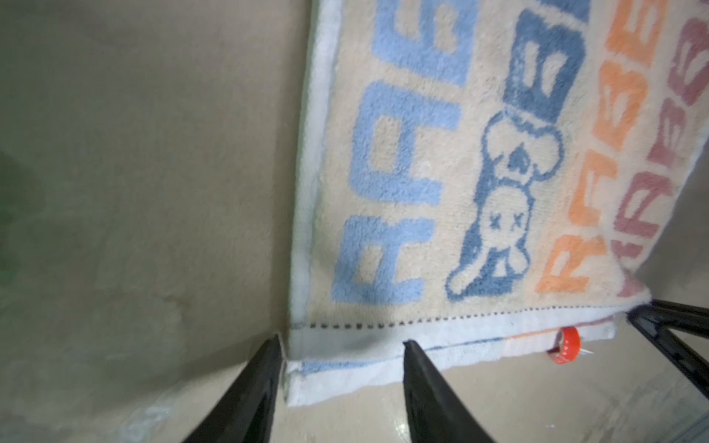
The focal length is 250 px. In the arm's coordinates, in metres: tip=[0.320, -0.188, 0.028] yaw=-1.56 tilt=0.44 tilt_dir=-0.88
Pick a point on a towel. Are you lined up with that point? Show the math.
Towel: at (506, 128)
Spot straight below the gripper: (332, 343)
Gap right in the image ≈ 0.079 m
Gap up in the image ≈ 0.081 m
Image right, in the arm's axes = (cos(yaw), sin(yaw)) = (cos(-1.56), sin(-1.56)) = (0.011, -1.000)
Image up, in the arm's axes = (-sin(yaw), cos(yaw)) = (1.000, 0.011)
Move = gap right × image right + gap up × image up = 0.079 × (0.011, -1.000) + 0.081 × (1.000, 0.011) = (0.082, -0.078) m
Target = tip + move = (0.320, -0.188) + (0.082, -0.078) = (0.402, -0.266) m
Distance to move = √(0.082² + (-0.078)²) = 0.113 m
Lined up (within 0.02 m)? 0.113 ≥ 0.02, so no
